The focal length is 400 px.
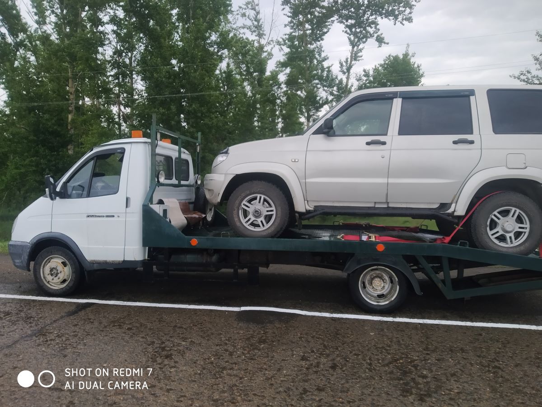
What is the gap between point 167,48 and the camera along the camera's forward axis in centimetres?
1451

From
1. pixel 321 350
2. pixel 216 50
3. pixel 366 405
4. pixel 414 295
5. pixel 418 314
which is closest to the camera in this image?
pixel 366 405

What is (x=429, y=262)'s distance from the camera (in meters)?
4.85

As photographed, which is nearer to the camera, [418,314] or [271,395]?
[271,395]

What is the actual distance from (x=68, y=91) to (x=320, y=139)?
17198 millimetres

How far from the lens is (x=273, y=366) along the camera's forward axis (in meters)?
3.58

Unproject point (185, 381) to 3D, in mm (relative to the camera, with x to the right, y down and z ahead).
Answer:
(-692, 1449, 3283)

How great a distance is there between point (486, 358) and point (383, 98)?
10.2 ft

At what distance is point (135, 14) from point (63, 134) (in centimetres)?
647

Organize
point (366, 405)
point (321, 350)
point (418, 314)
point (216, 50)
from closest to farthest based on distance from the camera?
point (366, 405) < point (321, 350) < point (418, 314) < point (216, 50)

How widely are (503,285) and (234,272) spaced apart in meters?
3.31

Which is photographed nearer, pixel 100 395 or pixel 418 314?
pixel 100 395

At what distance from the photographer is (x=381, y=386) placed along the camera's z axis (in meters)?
3.24

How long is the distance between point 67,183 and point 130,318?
2138 millimetres

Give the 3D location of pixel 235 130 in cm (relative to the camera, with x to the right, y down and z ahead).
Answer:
(-147, -307, 1698)

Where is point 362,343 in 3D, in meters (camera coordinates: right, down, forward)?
(0.93, 1.41, 4.07)

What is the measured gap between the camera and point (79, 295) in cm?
577

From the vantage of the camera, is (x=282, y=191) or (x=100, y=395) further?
(x=282, y=191)

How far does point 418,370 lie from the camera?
3.54 m

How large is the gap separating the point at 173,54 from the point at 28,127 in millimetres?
7540

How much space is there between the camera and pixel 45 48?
18.6 metres

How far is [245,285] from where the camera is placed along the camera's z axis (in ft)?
20.1

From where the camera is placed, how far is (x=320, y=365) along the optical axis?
361 centimetres
